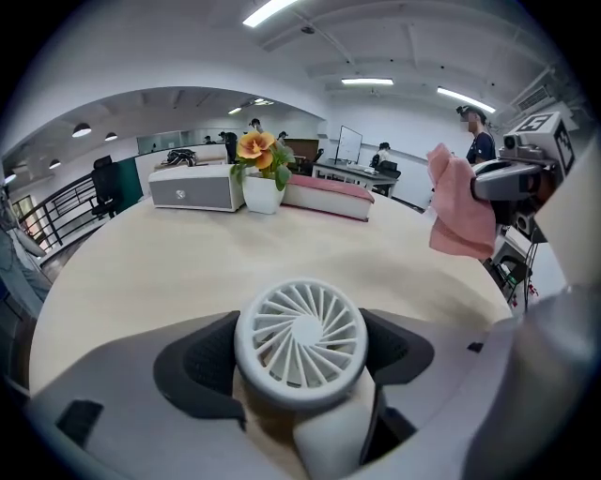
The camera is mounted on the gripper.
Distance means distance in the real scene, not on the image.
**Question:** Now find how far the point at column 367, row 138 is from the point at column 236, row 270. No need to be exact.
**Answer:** Around 522cm, point to point.

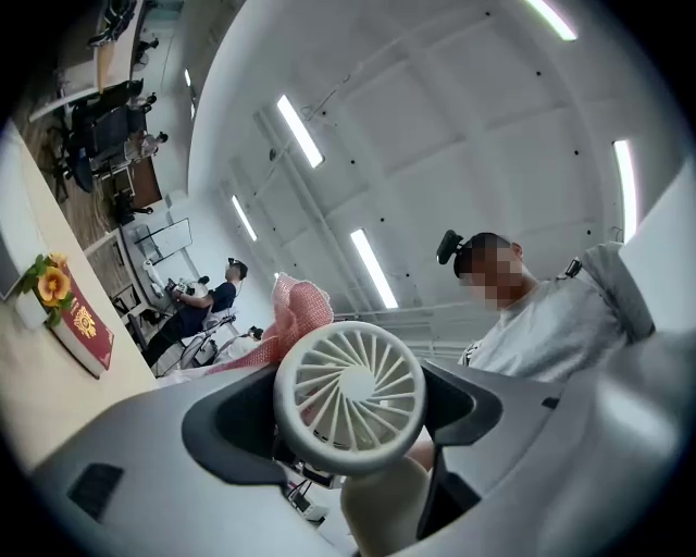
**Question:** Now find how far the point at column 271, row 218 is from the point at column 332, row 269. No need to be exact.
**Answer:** Around 209cm, point to point.

